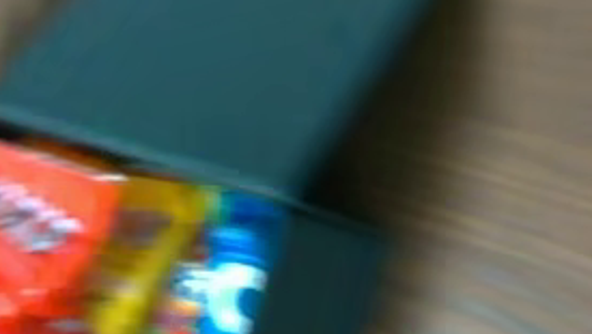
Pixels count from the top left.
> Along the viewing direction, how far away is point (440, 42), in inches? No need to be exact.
12 inches
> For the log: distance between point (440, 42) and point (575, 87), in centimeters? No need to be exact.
6 centimeters
